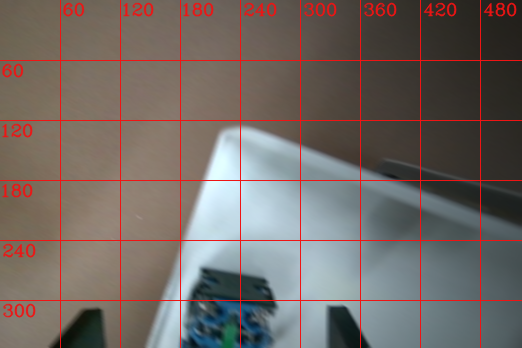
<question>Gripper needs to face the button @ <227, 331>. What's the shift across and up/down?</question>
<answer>right 0.005 m; down 0.004 m</answer>
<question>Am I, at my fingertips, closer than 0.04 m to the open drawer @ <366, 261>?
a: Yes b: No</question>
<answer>b</answer>
